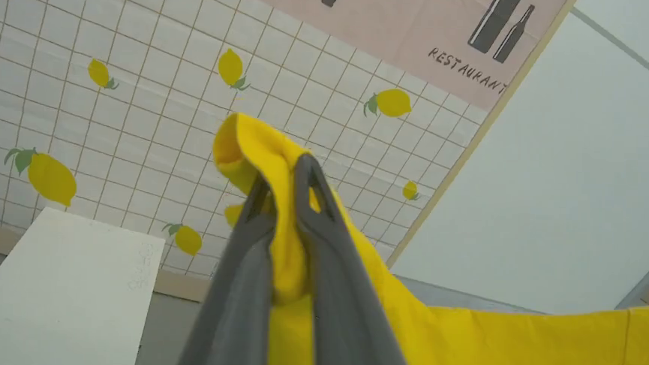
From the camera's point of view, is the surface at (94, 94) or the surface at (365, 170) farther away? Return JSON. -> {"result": "surface at (365, 170)"}
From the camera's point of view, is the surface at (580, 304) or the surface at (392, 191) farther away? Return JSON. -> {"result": "surface at (580, 304)"}
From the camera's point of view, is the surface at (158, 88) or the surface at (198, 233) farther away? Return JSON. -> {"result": "surface at (198, 233)"}
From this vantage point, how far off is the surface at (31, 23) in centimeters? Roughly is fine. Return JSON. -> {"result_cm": 43}
